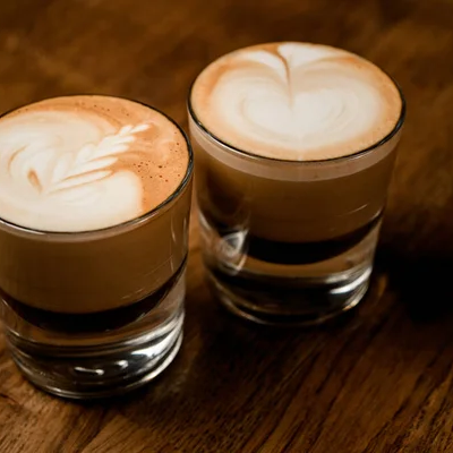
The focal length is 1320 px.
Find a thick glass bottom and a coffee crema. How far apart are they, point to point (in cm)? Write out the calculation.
Thick glass bottom: pixel (96, 350), depth ≈ 48.3 cm
Coffee crema: pixel (76, 163), depth ≈ 46.7 cm
Difference across the image ≈ 6.8 cm
Depth difference = 48.3 - 46.7 = 1.6 cm
Straight-line distance = √(difference across the image² + depth difference²) = √(6.8² + 1.6²) = 7.0 cm
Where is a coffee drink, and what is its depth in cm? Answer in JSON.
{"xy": [82, 218], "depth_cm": 44.2}
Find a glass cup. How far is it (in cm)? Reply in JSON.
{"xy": [90, 296], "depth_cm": 45.5}
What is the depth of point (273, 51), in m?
0.54
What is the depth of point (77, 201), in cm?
44.9
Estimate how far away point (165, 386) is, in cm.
49.9
